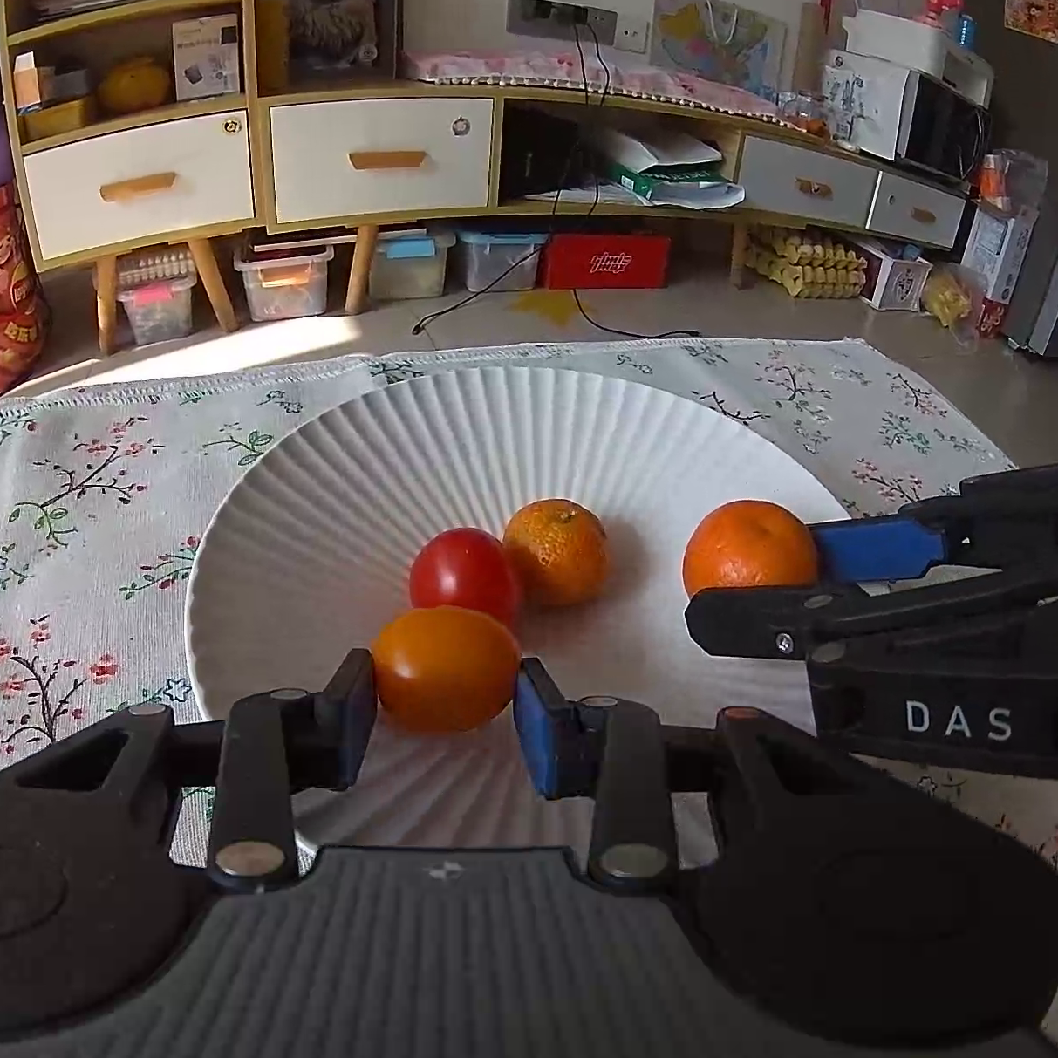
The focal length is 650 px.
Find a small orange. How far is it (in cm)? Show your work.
Pixel: (557, 543)
Endpoints: (537, 502), (584, 601)
Apparent size = √((584 − 537)² + (601 − 502)²) = 110 px
Actual size ≈ 3.4 cm
Distance = focal length × actual size ÷ apparent size = 650 × 3.4 ÷ 110 = 20.1 cm
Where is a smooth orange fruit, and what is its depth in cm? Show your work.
Pixel: (446, 662)
Endpoints: (445, 606), (445, 731)
Apparent size = 731 − 606 = 125 px
Actual size ≈ 2.8 cm
Distance = focal length × actual size ÷ apparent size = 650 × 2.8 ÷ 125 = 14.6 cm
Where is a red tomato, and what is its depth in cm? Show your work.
Pixel: (460, 568)
Endpoints: (414, 561), (519, 583)
Apparent size = √((519 − 414)² + (583 − 561)²) = 107 px
Actual size ≈ 3.0 cm
Distance = focal length × actual size ÷ apparent size = 650 × 3.0 ÷ 107 = 18.2 cm
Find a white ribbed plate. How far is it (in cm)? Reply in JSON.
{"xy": [305, 551], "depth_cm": 19.7}
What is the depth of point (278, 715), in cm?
9.6
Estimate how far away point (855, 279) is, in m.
1.34
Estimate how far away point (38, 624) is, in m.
0.20
